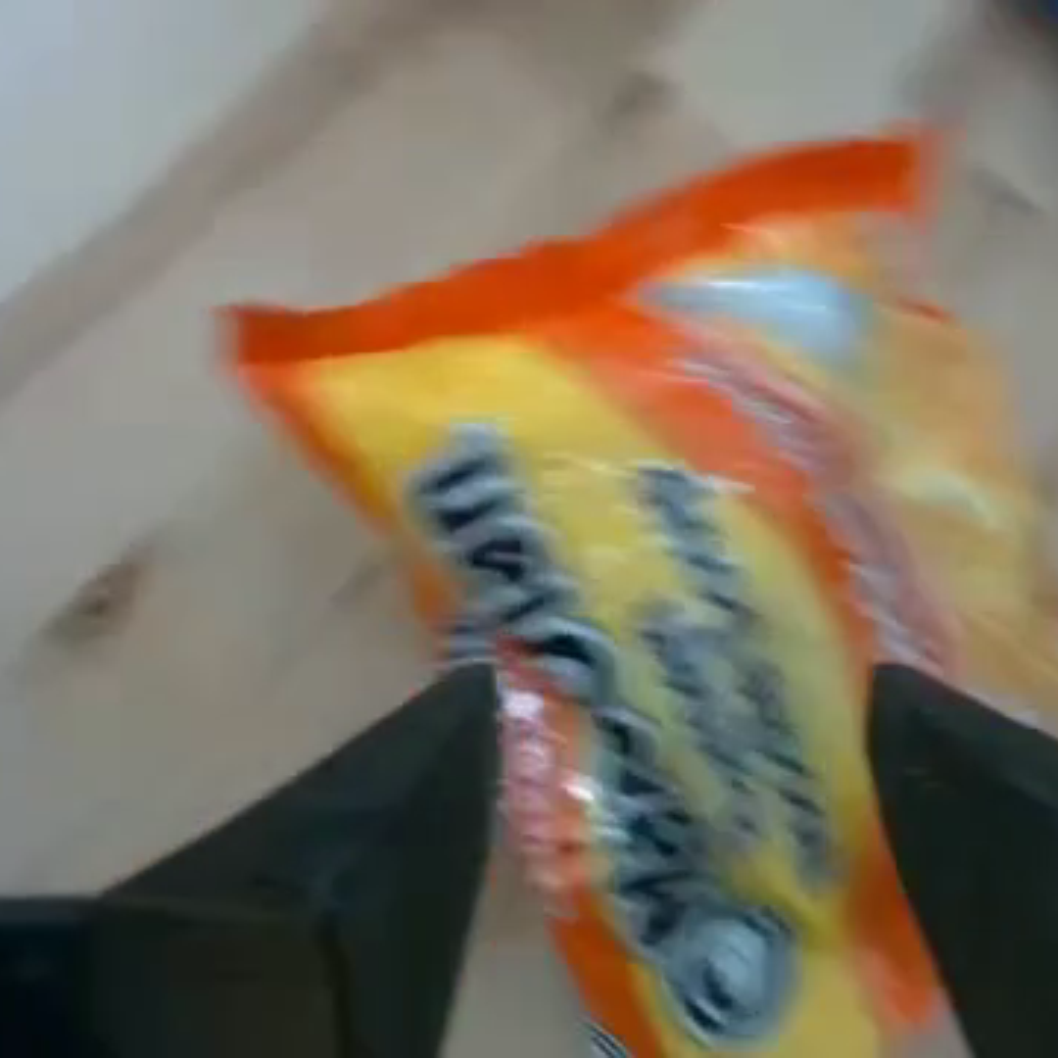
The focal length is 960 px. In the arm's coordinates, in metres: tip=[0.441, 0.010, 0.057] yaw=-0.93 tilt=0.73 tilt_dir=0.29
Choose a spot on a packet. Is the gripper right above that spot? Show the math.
Packet: at (677, 648)
Spot straight below the gripper: (670, 711)
Offset right in the image ≈ 0.001 m
Offset up in the image ≈ 0.007 m
Image right, in the arm's axes = (cos(yaw), sin(yaw)) = (cos(-0.93), sin(-0.93)) = (0.598, -0.802)
Image up, in the arm's axes = (-sin(yaw), cos(yaw)) = (0.802, 0.598)
Move = offset right × image right + offset up × image up = 0.001 × (0.598, -0.802) + 0.007 × (0.802, 0.598) = (0.006, 0.003) m
New position = tip + move = (0.441, 0.010) + (0.006, 0.003) = (0.447, 0.013) m
Distance to move = √(0.006² + 0.003²) = 0.007 m
Lined up (within 0.02 m)? 0.007 < 0.02, so yes
